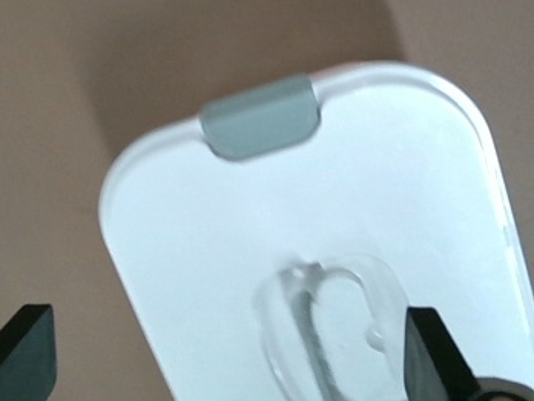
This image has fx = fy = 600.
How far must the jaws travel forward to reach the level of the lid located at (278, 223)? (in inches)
7.3
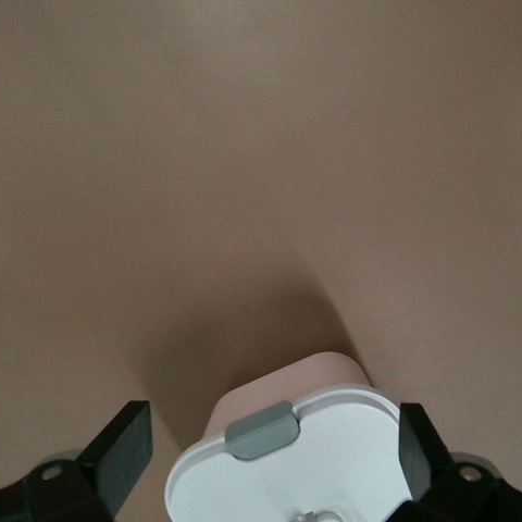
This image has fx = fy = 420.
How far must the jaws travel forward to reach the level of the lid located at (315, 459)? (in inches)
7.9
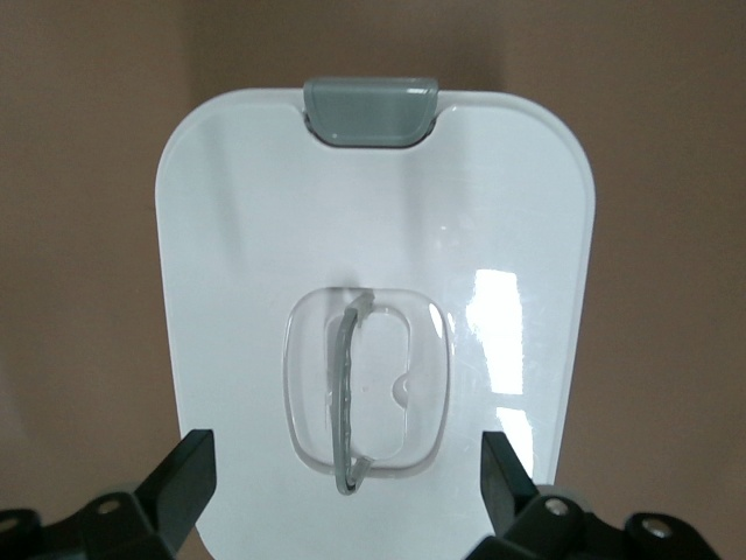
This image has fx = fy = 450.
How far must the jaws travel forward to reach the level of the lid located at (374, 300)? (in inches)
3.6
